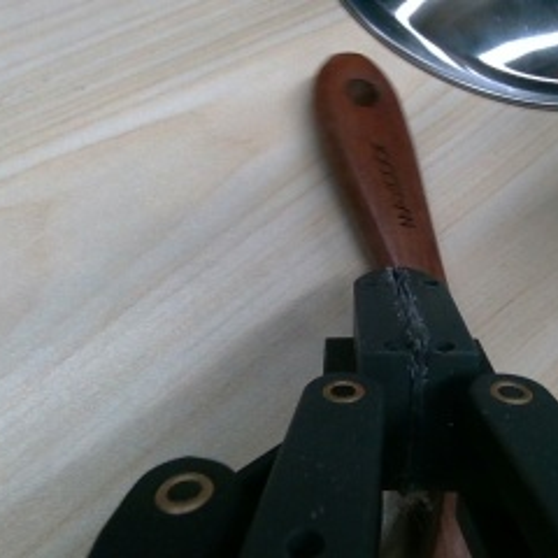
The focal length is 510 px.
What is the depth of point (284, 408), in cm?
11.3
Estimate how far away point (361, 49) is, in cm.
15.8
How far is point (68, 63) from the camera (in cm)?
13.8
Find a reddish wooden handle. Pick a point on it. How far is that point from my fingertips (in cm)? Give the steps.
Where the fingertips would meet: at (394, 312), depth ≈ 11.4 cm
Reddish wooden handle: at (356, 101), depth ≈ 13.4 cm
Ahead = object depth - fingertip depth = 13.4 - 11.4 = 2.0 cm
Right of the fingertips ≈ -0.8 cm
Down from the fingertips ≈ -5.5 cm
Distance = √(ahead² + right² + down²) = √(2.0² + (-0.8)² + (-5.5)²) = 5.9 cm
